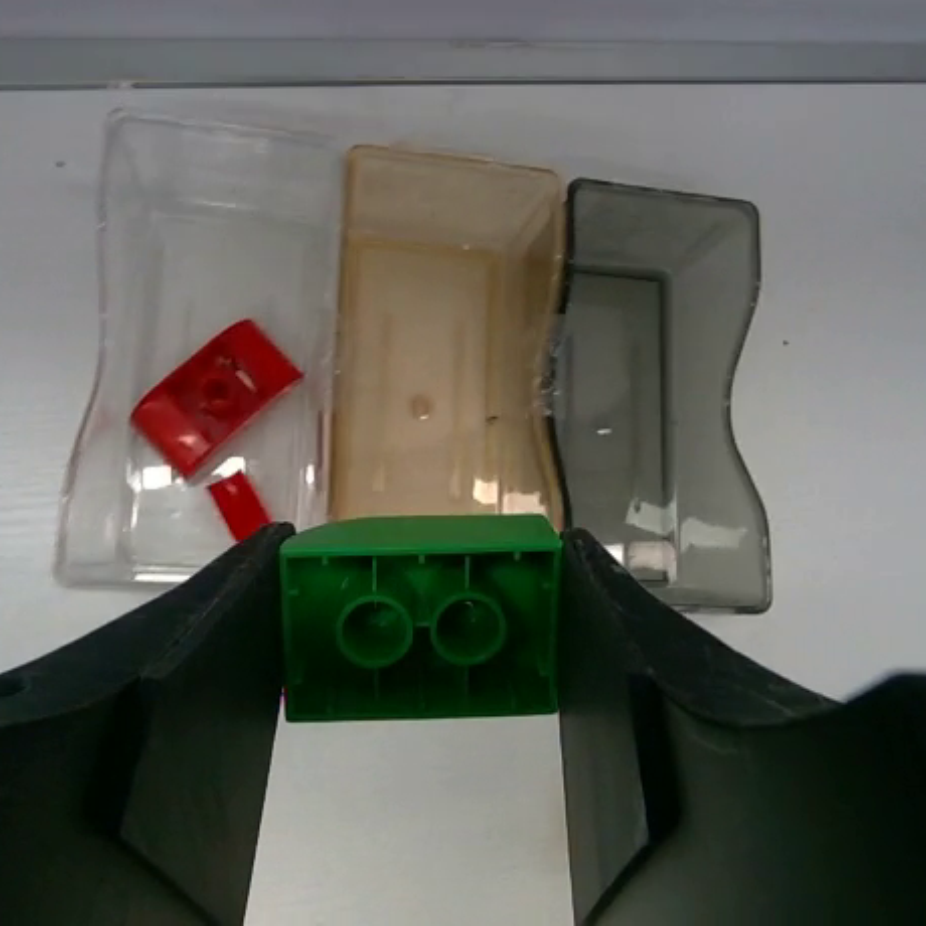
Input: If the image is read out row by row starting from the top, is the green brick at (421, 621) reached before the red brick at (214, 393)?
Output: No
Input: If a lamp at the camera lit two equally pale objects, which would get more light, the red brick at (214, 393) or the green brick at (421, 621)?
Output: The green brick
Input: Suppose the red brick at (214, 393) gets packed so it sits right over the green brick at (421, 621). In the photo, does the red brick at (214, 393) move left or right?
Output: Right
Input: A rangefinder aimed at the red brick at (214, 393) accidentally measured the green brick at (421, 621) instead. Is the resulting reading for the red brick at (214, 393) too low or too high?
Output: Too low
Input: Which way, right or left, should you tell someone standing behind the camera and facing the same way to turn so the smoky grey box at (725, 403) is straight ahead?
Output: Right
